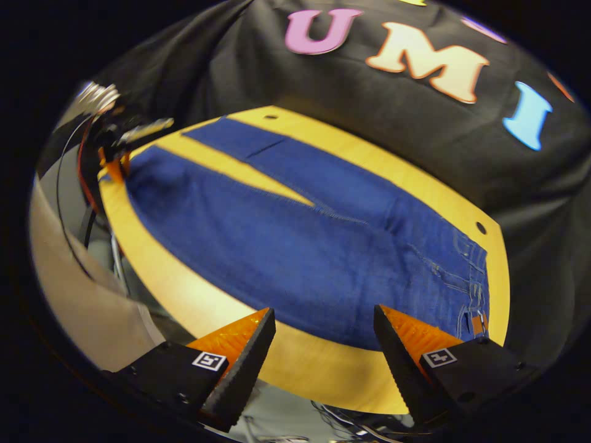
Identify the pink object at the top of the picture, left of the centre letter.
It is a pink letter U.
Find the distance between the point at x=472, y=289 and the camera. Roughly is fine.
25 cm
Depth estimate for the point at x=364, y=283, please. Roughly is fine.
25 cm
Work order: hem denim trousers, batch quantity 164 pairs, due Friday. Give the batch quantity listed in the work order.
164 pairs
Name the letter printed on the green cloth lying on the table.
The cloth is blue, with no visible letter.
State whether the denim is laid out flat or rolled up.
Laid out flat
